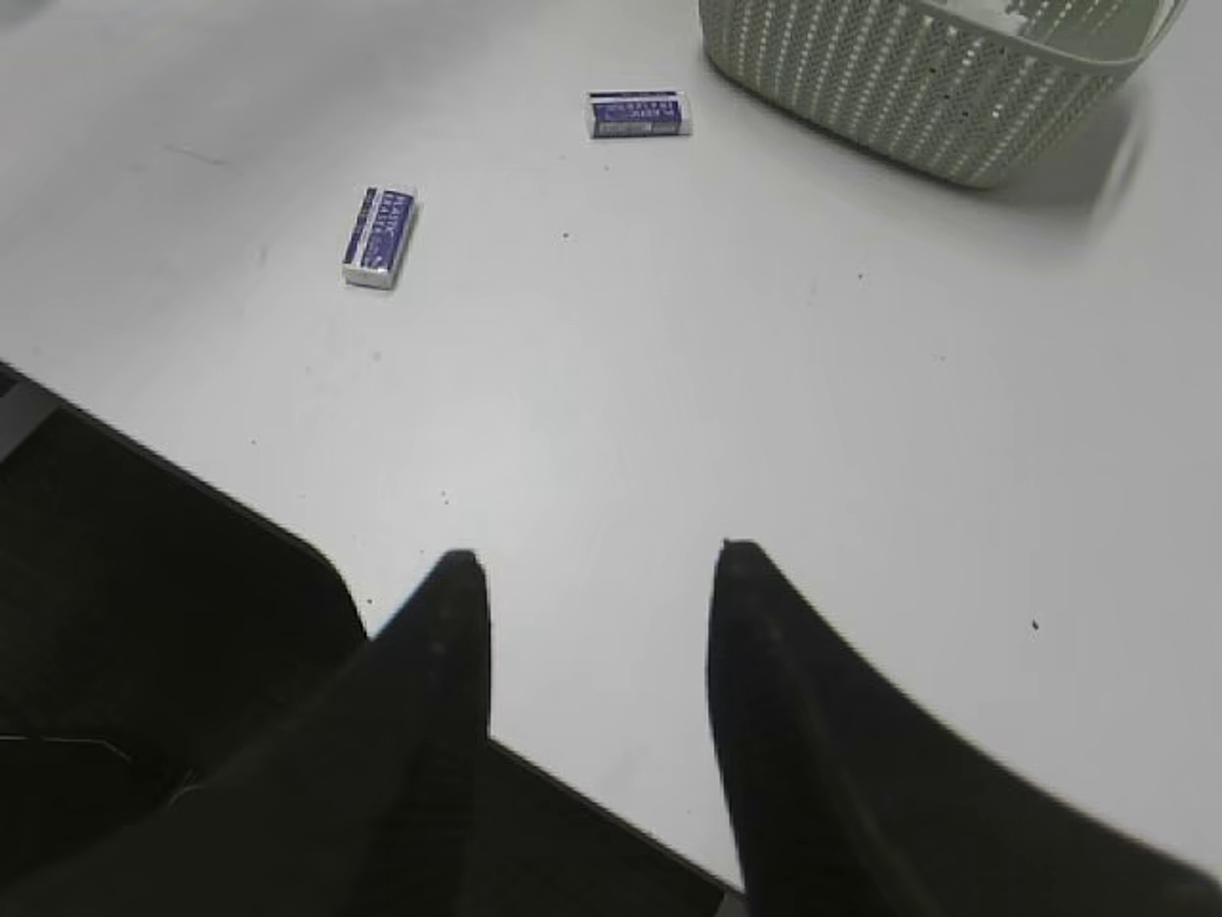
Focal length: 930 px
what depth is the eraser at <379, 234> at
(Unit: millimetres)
~385 mm.
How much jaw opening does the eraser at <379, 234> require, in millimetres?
~22 mm.
